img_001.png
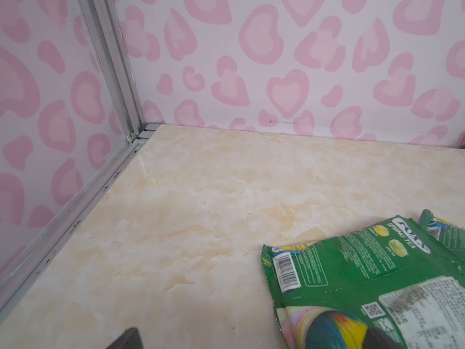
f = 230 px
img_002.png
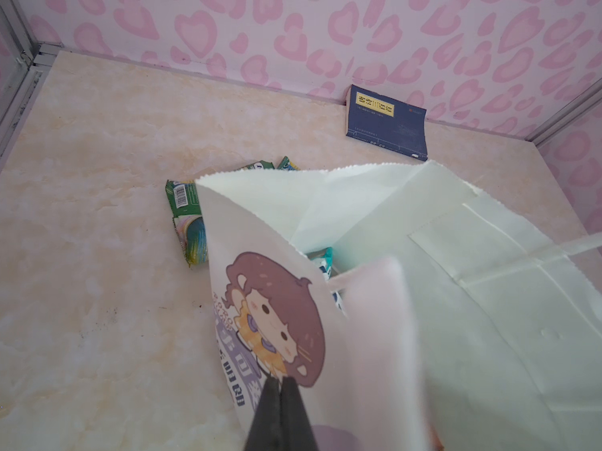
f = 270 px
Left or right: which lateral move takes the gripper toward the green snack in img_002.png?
left
